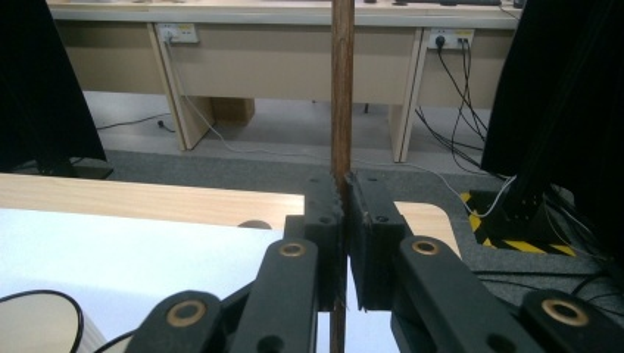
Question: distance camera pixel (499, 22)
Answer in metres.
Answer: 1.25

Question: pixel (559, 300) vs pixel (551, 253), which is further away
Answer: pixel (551, 253)

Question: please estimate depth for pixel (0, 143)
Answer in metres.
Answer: 1.37

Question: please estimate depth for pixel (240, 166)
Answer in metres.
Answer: 1.71

